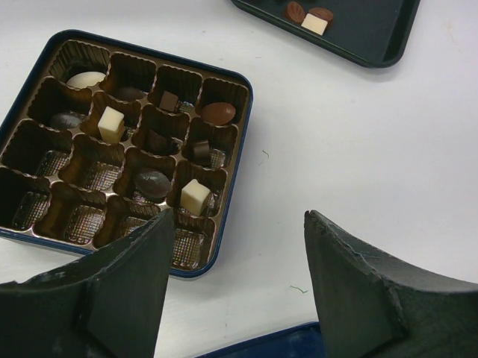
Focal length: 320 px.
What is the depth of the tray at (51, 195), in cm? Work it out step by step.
True size ≈ 18.3 cm
Edge pixels: (2, 124), (234, 180)
Size in pixels = √((234 − 2)² + (180 − 124)²) = 239 px
Depth = focal length × true size ÷ size in pixels = 320 × 18.3 ÷ 239 = 24.5 cm
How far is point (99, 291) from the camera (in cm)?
7.1
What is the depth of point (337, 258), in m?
0.10
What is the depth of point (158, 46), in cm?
36.0
